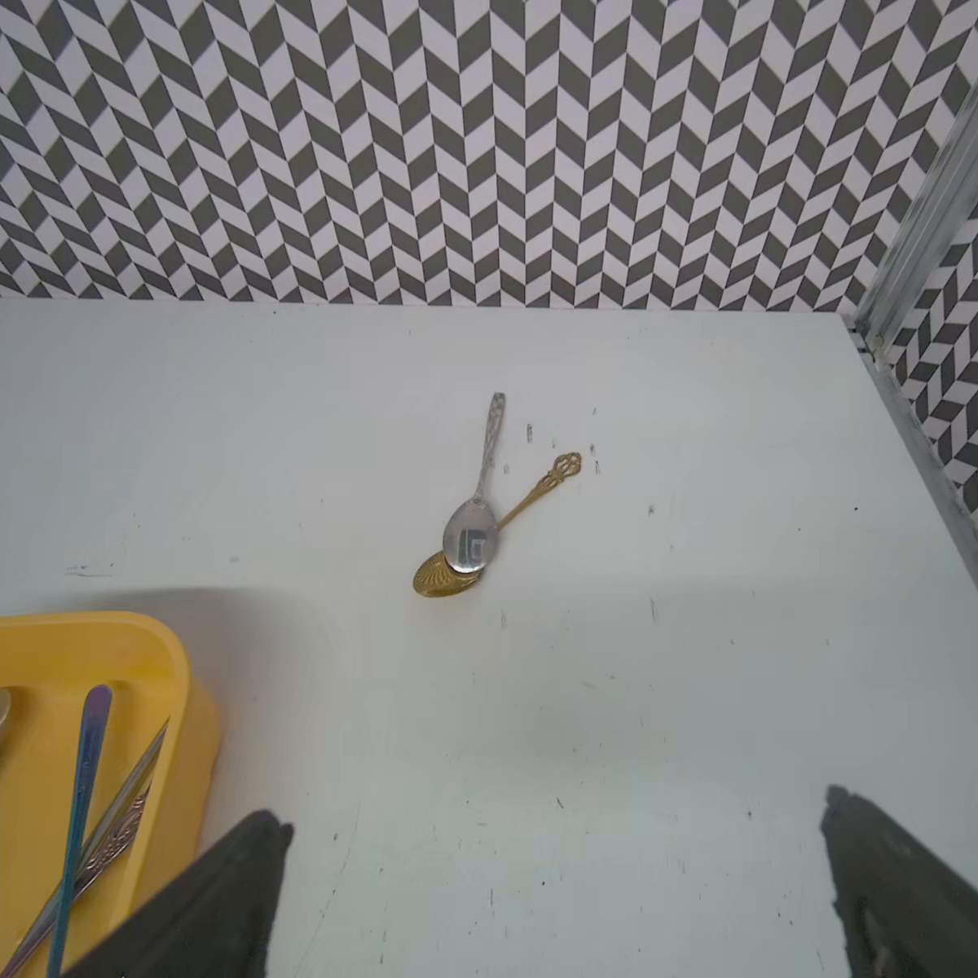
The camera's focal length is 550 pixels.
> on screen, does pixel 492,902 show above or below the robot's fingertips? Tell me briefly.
Pixel 492,902 appears below the robot's fingertips in the shot.
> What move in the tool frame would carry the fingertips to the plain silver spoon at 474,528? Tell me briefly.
Go 3 cm left, 9 cm down and 28 cm forward.
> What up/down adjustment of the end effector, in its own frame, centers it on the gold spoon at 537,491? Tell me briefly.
Shift 8 cm down.
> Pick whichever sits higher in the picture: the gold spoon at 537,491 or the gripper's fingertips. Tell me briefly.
In the picture, the gold spoon at 537,491 appears higher than the gripper's fingertips.
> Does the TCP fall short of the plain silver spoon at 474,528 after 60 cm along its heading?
nope
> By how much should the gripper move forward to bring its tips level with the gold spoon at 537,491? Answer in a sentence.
Only counting the approach direction, the gold spoon at 537,491 is forward of the fingertip plane by 31 cm.
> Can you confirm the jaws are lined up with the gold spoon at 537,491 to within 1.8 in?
nope
